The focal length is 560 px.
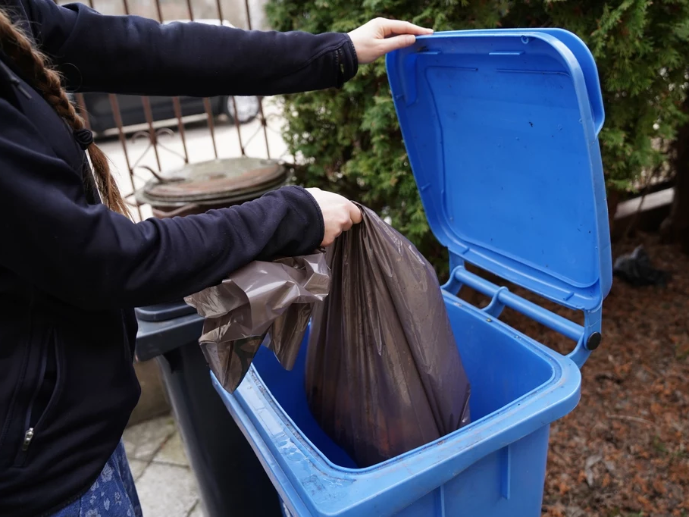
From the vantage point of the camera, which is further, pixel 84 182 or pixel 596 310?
pixel 596 310

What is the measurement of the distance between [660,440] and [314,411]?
5.39ft

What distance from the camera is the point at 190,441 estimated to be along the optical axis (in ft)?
6.23

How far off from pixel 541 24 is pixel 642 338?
172 centimetres

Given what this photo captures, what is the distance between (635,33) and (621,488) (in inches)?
66.7

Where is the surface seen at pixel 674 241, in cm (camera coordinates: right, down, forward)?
(223, -11, 384)

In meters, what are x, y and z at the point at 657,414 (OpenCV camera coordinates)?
(1.37, 0.68, 2.50)

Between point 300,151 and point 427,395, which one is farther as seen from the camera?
point 300,151

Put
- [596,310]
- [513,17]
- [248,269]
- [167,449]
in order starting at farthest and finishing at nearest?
[167,449] > [513,17] > [596,310] > [248,269]

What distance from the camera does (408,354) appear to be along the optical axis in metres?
1.31

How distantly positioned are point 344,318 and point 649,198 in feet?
11.6

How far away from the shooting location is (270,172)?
7.33ft

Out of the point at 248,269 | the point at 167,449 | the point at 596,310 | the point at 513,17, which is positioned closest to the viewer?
the point at 248,269

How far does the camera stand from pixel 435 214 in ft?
5.85

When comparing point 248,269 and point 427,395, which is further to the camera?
point 427,395

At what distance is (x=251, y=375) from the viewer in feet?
4.72

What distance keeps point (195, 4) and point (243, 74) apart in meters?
6.35

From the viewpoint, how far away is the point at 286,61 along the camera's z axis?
4.36 ft

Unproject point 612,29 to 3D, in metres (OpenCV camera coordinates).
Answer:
(0.97, -0.83, 2.06)

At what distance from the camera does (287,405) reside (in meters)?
1.71

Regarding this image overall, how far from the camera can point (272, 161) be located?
8.62 feet

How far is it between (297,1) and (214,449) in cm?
208

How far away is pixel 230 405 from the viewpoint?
142 centimetres
